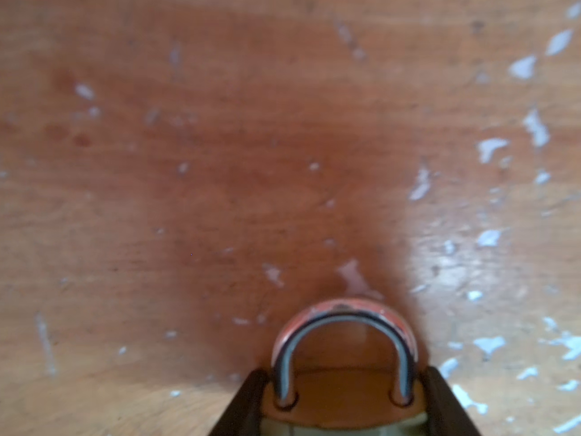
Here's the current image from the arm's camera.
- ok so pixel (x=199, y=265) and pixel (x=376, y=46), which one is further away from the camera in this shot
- Pixel (x=199, y=265)
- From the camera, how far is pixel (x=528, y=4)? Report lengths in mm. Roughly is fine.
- 54 mm
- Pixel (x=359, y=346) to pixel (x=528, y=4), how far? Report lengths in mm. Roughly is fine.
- 89 mm
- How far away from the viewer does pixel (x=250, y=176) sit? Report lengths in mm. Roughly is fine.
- 75 mm
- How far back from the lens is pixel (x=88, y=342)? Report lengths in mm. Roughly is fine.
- 101 mm
